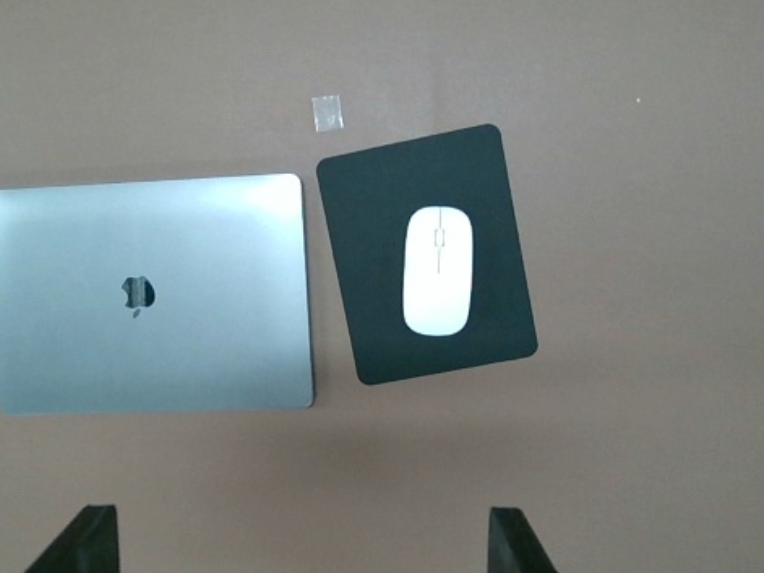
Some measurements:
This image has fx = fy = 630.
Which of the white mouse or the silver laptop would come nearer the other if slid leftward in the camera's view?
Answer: the white mouse
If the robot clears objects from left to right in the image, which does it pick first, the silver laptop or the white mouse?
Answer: the silver laptop
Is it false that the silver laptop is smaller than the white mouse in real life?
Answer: yes
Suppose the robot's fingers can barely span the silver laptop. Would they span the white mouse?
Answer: yes
